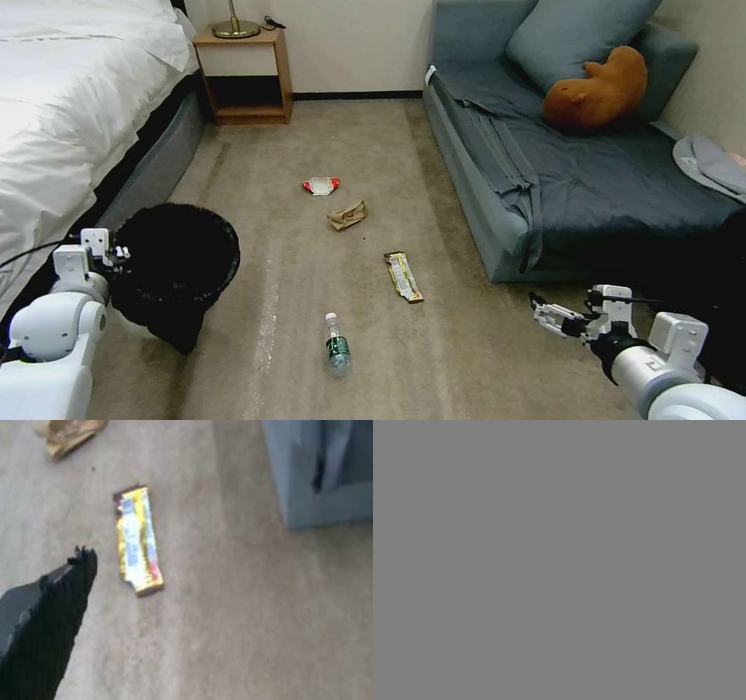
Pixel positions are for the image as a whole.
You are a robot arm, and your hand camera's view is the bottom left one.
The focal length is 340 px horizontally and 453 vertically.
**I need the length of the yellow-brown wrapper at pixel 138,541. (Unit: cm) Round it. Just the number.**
21

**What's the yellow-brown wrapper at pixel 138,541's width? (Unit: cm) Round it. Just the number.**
8

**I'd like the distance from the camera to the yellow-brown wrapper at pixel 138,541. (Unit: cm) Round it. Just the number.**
67

